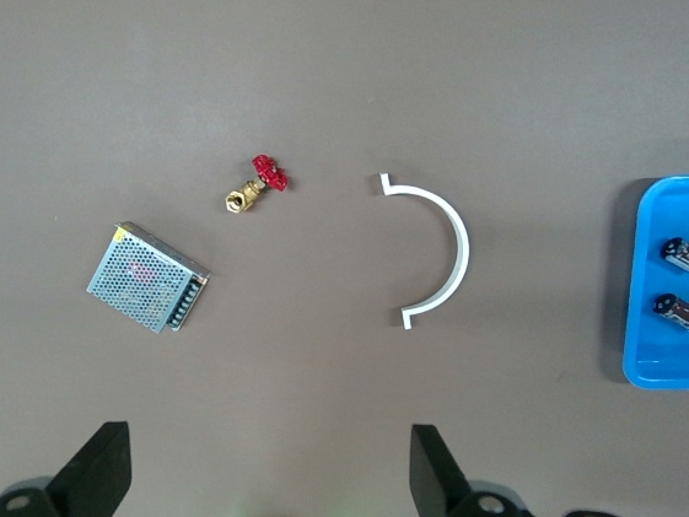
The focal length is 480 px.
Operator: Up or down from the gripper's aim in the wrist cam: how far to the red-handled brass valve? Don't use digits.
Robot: one hundred thirty-eight millimetres up
